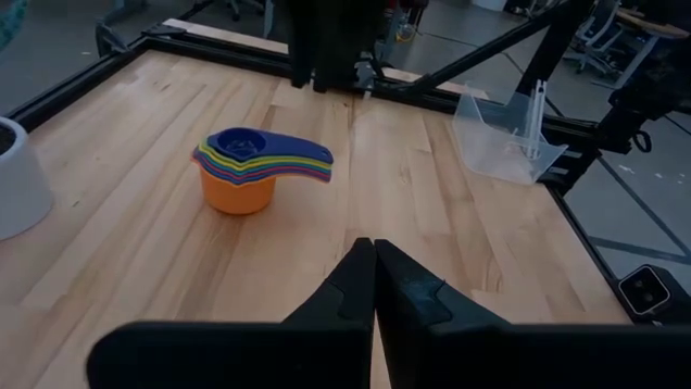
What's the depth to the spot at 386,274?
Roughly 3.3 inches.

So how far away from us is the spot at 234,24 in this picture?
Roughly 133.5 inches.

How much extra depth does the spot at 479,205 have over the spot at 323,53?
Roughly 8.4 inches.

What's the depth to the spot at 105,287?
Roughly 11.7 inches.

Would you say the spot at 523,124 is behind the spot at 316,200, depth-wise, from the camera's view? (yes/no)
Yes.

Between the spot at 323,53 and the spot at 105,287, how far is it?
Roughly 10.5 inches.

